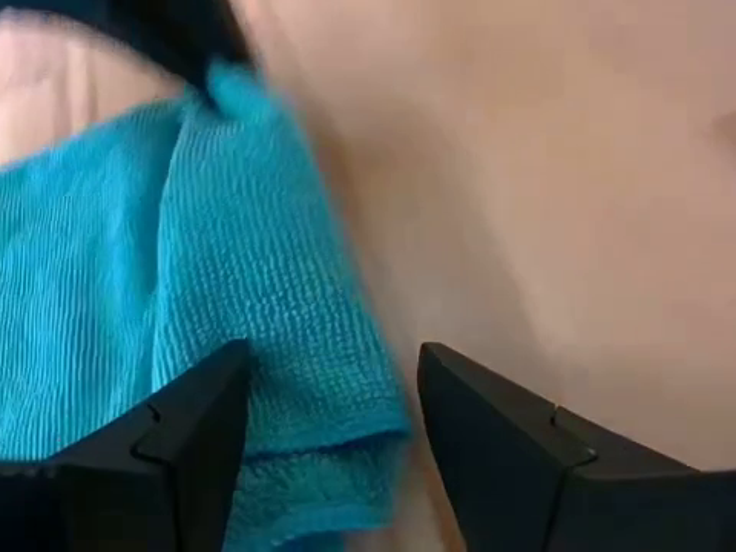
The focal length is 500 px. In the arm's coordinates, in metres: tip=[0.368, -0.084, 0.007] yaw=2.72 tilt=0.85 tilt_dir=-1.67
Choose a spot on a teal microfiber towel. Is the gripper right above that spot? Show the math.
Teal microfiber towel: at (146, 246)
Spot straight below the gripper: (346, 369)
Offset right in the image ≈ -0.060 m
Offset up in the image ≈ 0.043 m
Image right, in the arm's axes = (cos(yaw), sin(yaw)) = (cos(2.72), sin(2.72)) = (-0.912, 0.409)
Image up, in the arm's axes = (-sin(yaw), cos(yaw)) = (-0.409, -0.912)
Move = offset right × image right + offset up × image up = -0.060 × (-0.912, 0.409) + 0.043 × (-0.409, -0.912) = (0.037, -0.064) m
Target = tip + move = (0.368, -0.084) + (0.037, -0.064) = (0.405, -0.148) m
Distance to move = √(0.037² + (-0.064)²) = 0.074 m
Lined up (within 0.02 m)? 0.074 ≥ 0.02, so no
